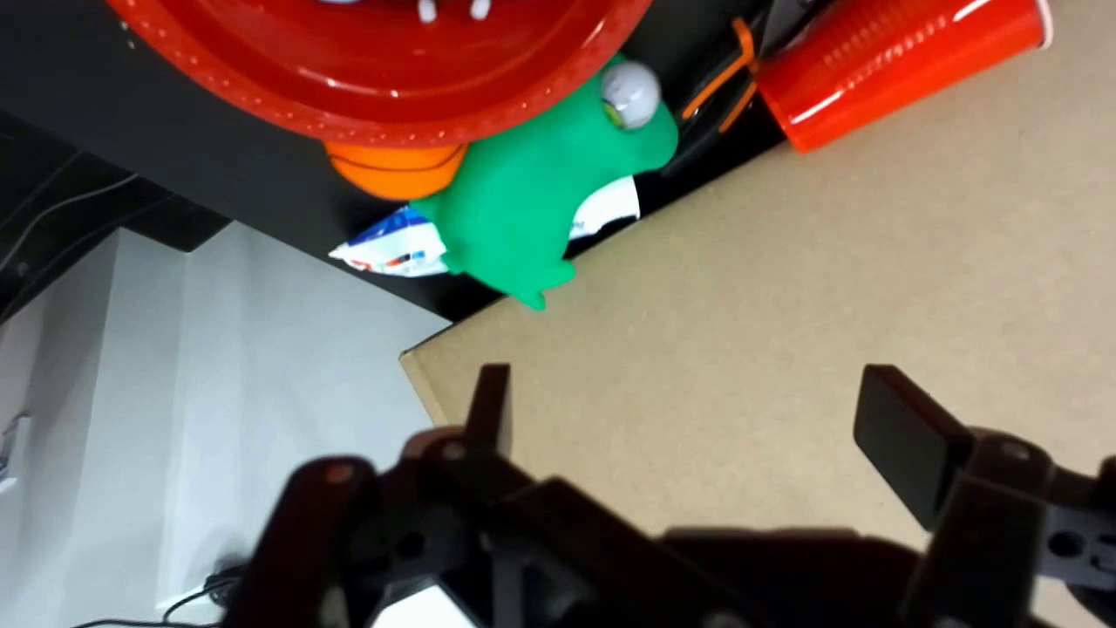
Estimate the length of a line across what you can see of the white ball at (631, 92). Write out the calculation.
True size ≈ 2.5 cm
Endpoints: (608, 110), (655, 76)
Size in the image = √((655 - 608)² + (110 - 76)²) = 58 px
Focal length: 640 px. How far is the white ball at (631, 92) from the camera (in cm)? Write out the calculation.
Distance from the camera = focal length · true size / size in the image = 640 · 2.5 / 58 = 27.6 cm
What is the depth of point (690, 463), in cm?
36.6
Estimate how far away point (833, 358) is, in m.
0.345
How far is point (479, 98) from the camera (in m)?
0.247
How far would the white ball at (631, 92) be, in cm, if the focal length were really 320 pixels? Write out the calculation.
Distance from the camera = focal length · true size / size in the image = 320 · 2.5 / 58 = 13.8 cm
